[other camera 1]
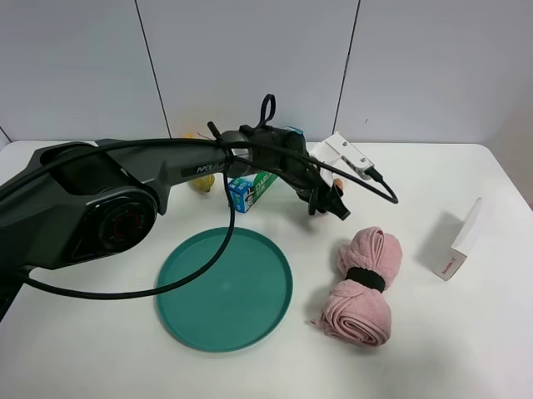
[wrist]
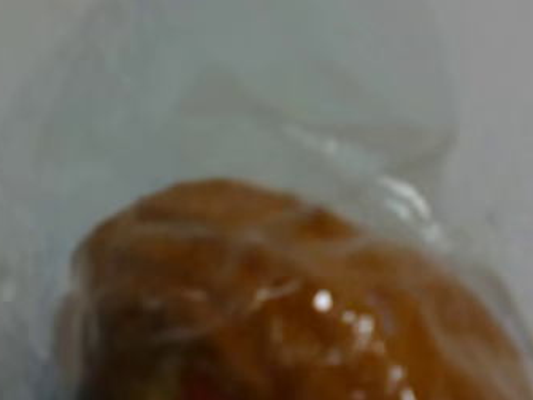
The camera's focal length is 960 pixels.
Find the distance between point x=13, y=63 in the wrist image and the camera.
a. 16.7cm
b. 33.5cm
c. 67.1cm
a.
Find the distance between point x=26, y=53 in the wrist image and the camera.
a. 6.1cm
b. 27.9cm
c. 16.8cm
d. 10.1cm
c.
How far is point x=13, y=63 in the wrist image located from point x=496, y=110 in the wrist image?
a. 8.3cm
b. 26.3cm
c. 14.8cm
a.
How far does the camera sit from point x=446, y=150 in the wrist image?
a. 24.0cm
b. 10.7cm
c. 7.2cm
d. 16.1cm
d.
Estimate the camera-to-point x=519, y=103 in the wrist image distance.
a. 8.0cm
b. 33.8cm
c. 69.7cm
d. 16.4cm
d.
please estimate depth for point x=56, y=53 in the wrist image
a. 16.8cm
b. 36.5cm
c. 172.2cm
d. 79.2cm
a.
